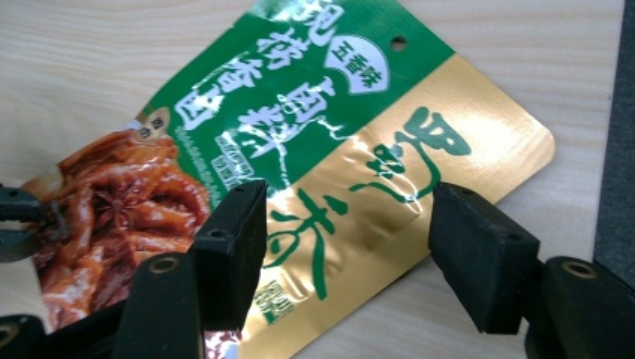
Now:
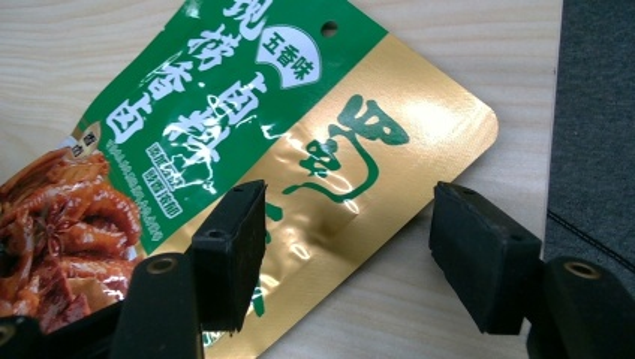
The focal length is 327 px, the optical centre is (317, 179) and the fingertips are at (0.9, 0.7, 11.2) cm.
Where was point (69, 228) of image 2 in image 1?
[137, 205]
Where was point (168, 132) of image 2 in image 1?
[237, 124]
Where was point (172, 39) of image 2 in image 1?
[241, 37]
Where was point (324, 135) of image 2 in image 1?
[390, 140]
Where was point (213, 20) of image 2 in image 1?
[282, 23]
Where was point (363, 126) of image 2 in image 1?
[428, 135]
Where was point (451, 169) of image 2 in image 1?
[509, 182]
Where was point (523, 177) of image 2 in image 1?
[575, 192]
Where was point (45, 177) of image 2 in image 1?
[111, 155]
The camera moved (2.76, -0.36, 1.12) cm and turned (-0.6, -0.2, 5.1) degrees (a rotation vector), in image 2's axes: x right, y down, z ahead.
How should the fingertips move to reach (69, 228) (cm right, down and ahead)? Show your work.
Same point in image 1: (137, 205)
Lens distortion: small
Corrected for the turn = (137, 205) rotated by (0.6, 0.2, -5.1) degrees = (142, 217)
Parallax in x = 142 - 69 = 73 px
Pixels from centre = 142 - 317 = -175 px
Depth = (focal length * move right - pixels from centre * move ahead) / parallax = (327 * 2.76 - (-175) * 1.12) / 73 = (902.52 - (-196)) / 73 = 1098.52 / 73 = 15.0 cm
Right of the camera ~ -11.5 cm
Down from the camera ~ 2.3 cm
Offset = (right, down, depth) - fingertips = (-11.5, 2.3, 15.0) - (0.9, 0.7, 11.2) = (-12.4, 1.6, 3.8) cm
Between the fingers? no
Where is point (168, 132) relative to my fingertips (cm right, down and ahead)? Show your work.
Same point in image 1: (237, 124)
Lens distortion: small
Corrected for the turn = (237, 124) rotated by (0.6, 0.2, -5.1) degrees = (233, 128)
Parallax in x = 233 - 168 = 65 px
Pixels from centre = 233 - 317 = -84 px
Depth = (focal length * move right - pixels from centre * move ahead) / parallax = (327 * 2.76 - (-84) * 1.12) / 65 = (902.52 - (-94.08)) / 65 = 996.6 / 65 = 15.3 cm
Right of the camera = (x - centre x) * depth / focal length = (168 - 317) * 15.3 / 327 = -7.0 cm
Down from the camera = (y - centre y) * depth / focal length = (132 - 179) * 15.3 / 327 = -2.2 cm
Offset = (right, down, depth) - fingertips = (-7.0, -2.2, 15.3) - (0.9, 0.7, 11.2) = (-7.9, -2.9, 4.1) cm
Between the fingers? no
